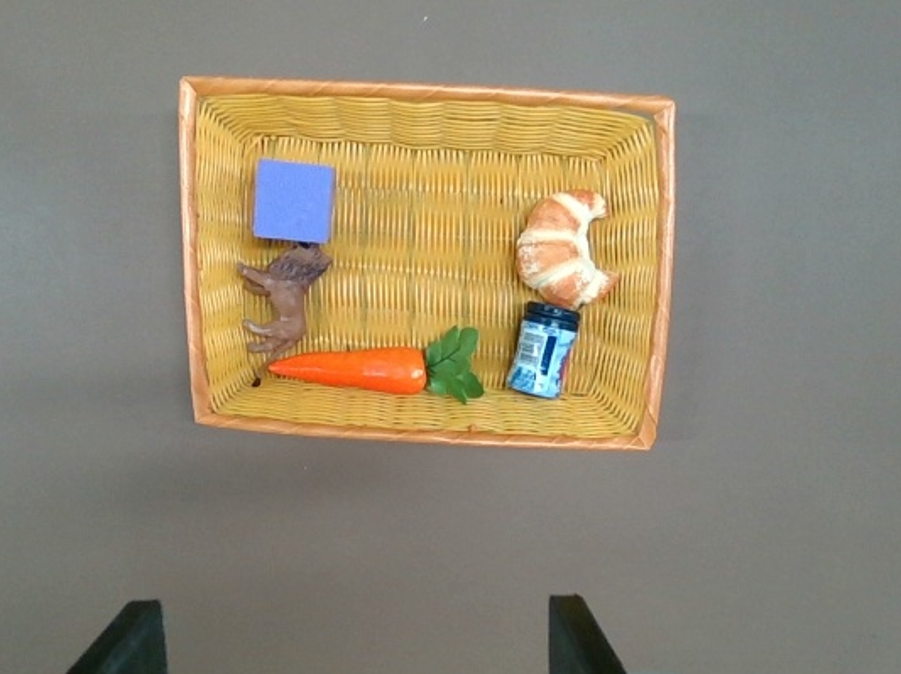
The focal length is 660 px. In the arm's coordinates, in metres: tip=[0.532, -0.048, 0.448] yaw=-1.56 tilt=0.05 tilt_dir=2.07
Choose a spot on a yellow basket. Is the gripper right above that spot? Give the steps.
Yellow basket: pixel (416, 95)
Going straight down, the gripper lands at: (408, 369)
Offset right in the picture ≈ 0.010 m
Offset up in the picture ≈ 0.222 m
Picture right, in the arm's axes = (cos(yaw), sin(yaw)) = (cos(-1.56), sin(-1.56)) = (0.011, -1.000)
Picture up, in the arm's axes = (-sin(yaw), cos(yaw)) = (1.000, 0.011)
Move = offset right × picture right + offset up × picture up = 0.010 × (0.011, -1.000) + 0.222 × (1.000, 0.011) = (0.222, -0.008) m
Target = tip + move = (0.532, -0.048) + (0.222, -0.008) = (0.754, -0.056) m
Length of the move = √(0.222² + (-0.008)²) = 0.222 m
Lined up (within 0.02 m)? 0.222 ≥ 0.02, so no
